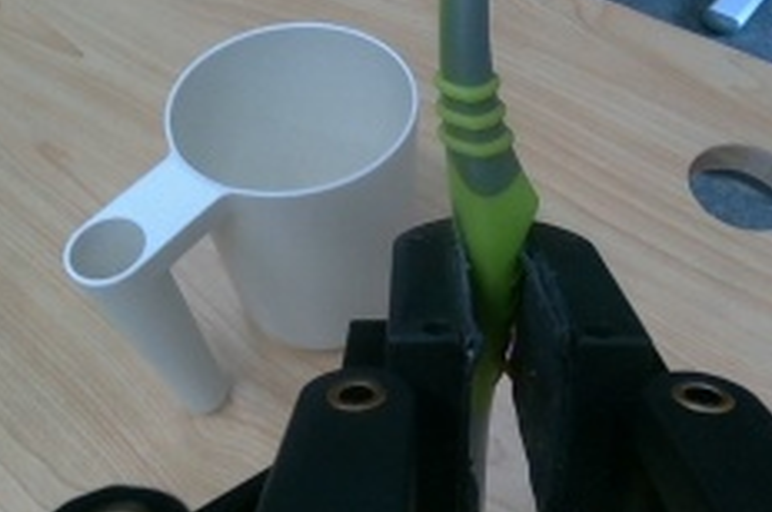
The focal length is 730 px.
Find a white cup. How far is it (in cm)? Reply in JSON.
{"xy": [284, 174], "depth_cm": 27.3}
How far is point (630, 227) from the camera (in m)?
0.307
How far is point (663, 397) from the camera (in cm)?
7.2
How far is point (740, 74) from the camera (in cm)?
35.9
